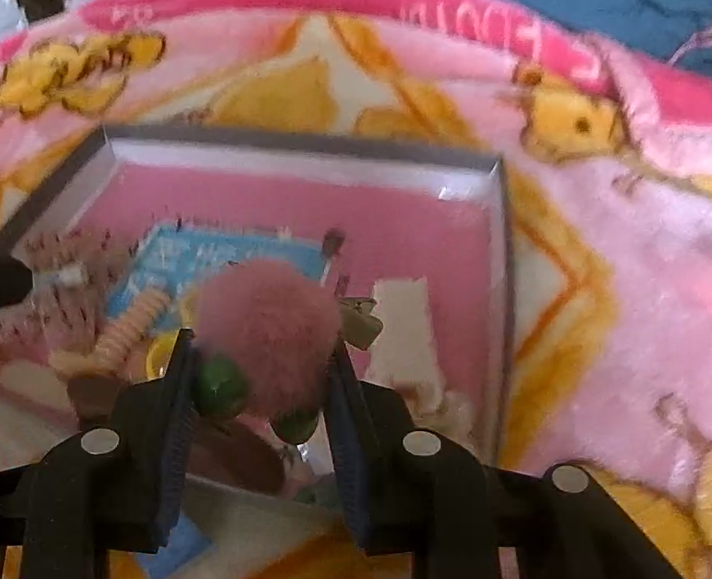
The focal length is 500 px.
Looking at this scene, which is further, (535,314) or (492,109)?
(492,109)

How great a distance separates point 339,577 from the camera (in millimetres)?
185

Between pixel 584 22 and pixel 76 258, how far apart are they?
0.48 metres

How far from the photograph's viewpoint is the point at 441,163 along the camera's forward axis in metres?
0.32

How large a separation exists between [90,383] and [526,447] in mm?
210

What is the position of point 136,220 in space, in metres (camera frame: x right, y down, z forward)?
(-0.152, -0.046, 0.323)

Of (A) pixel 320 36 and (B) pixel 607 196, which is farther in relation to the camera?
(A) pixel 320 36

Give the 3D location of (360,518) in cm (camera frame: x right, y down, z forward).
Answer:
(0.2, 3.6, 7.3)

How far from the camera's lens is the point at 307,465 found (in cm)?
20.5

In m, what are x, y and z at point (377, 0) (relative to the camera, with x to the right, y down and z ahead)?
(0.034, -0.303, 0.472)

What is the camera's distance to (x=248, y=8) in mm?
515

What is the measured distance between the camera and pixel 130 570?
0.18m

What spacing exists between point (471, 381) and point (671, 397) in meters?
0.11

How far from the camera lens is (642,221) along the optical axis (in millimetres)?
301

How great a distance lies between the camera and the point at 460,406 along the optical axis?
0.20 meters

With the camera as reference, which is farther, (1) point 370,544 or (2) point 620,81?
(2) point 620,81

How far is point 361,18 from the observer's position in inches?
17.80

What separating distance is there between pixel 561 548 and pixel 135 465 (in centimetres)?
6.6

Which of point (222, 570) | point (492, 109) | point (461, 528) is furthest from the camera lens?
point (492, 109)

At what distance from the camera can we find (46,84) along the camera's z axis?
0.45 m

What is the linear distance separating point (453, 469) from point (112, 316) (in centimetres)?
23.5

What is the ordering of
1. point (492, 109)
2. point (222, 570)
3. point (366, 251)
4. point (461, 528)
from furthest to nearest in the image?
1. point (492, 109)
2. point (366, 251)
3. point (222, 570)
4. point (461, 528)

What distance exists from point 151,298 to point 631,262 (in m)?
0.29
